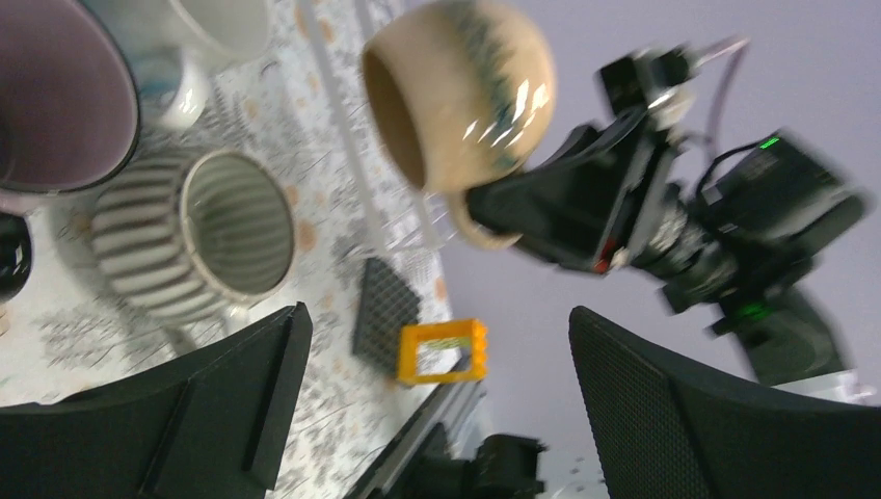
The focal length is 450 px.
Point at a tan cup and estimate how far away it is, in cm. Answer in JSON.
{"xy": [457, 62], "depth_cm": 20.4}
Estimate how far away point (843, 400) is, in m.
0.301
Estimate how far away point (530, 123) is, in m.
0.224
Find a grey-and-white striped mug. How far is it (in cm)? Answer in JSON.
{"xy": [199, 202], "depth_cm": 30.2}
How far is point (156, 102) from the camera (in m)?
0.231
